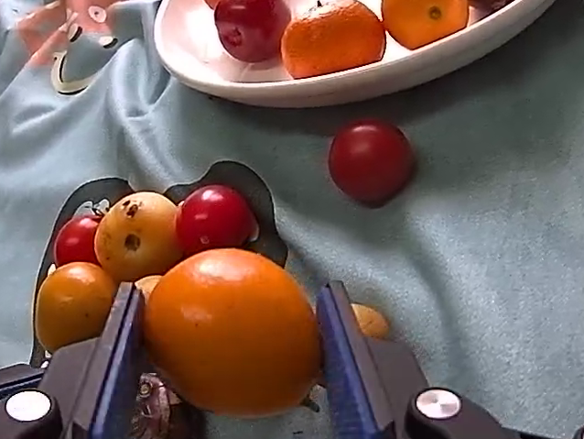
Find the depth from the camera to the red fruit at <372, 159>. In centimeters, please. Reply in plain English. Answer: The red fruit at <372, 159> has a depth from the camera of 19.3 cm.
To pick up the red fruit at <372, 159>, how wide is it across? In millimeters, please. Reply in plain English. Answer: To fit around the red fruit at <372, 159>, the fingers should spread 30 mm.
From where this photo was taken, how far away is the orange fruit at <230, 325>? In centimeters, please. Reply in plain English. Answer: From the viewpoint of this photo, the orange fruit at <230, 325> is 10.4 cm away.
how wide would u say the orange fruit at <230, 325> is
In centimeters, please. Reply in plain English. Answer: A grasp on the orange fruit at <230, 325> requires a jaw opening of about 3.5 cm.
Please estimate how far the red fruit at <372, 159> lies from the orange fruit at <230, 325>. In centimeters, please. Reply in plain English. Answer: In the real scene, the red fruit at <372, 159> and the orange fruit at <230, 325> are separated by 10.6 cm, point to point.
